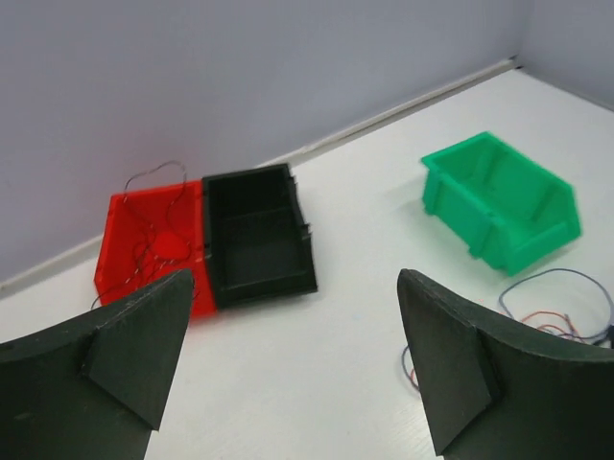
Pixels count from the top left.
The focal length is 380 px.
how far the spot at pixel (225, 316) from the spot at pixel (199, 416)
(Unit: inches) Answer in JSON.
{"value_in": 4.5}
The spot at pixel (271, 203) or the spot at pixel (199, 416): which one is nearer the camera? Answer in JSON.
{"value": "spot at pixel (199, 416)"}
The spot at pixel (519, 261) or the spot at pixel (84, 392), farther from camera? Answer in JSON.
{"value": "spot at pixel (519, 261)"}
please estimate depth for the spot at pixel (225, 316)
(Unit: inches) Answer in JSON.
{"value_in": 18.0}
